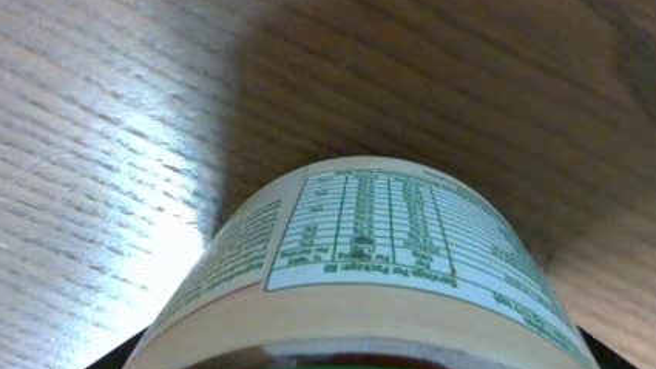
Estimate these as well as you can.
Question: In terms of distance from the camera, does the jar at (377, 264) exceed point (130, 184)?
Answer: no

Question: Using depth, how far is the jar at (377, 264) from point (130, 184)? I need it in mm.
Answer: 62 millimeters

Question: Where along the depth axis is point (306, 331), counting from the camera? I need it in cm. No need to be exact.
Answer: 6 centimeters

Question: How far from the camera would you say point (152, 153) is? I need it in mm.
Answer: 101 millimeters

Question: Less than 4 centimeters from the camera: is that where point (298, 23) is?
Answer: no

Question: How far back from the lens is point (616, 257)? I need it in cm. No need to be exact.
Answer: 11 centimeters

